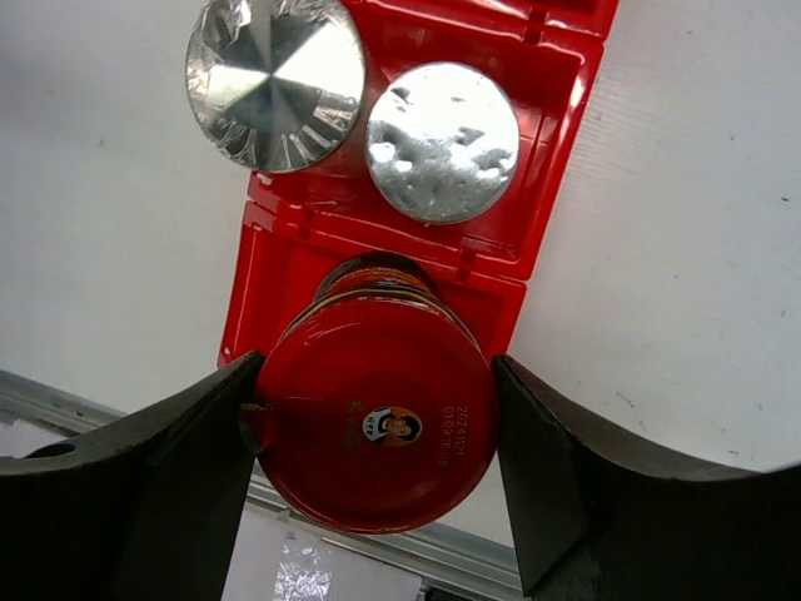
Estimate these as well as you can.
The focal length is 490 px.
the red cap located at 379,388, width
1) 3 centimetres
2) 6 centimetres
2)
